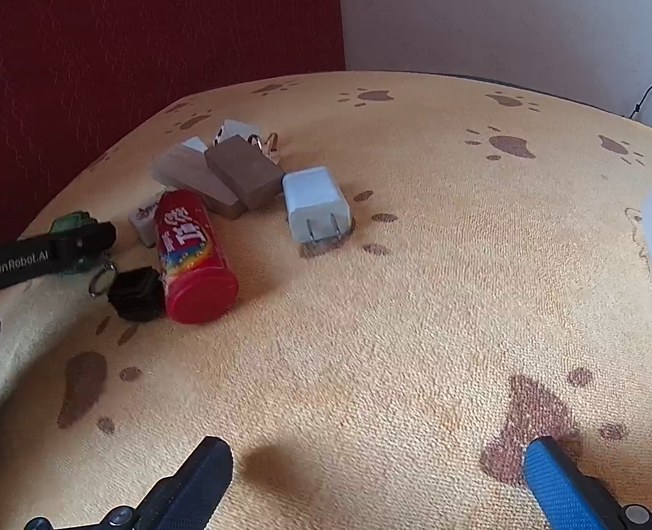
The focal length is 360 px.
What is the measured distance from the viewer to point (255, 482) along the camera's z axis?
105mm

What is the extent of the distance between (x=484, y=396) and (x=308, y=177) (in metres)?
0.145

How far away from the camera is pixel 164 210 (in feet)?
0.623

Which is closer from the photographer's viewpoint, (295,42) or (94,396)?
(94,396)

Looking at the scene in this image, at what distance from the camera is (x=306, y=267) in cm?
17.6

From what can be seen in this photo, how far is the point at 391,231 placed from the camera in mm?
186

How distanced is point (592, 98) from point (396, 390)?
1591 mm

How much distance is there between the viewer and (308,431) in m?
0.116

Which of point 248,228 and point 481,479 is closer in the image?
point 481,479

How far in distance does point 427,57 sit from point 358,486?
157.3cm

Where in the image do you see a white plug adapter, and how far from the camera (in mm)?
(315, 204), 177 mm

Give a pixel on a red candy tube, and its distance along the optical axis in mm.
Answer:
(193,254), 155 mm

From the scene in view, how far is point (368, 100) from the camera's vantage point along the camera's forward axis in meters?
0.351

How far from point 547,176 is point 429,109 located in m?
0.144

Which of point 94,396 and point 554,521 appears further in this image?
point 94,396

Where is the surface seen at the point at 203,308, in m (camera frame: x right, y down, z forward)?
(-0.056, 0.017, 0.154)

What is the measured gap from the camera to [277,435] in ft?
0.383

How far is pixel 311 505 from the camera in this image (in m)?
0.097

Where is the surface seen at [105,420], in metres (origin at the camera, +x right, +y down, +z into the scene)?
(-0.105, 0.064, 0.131)
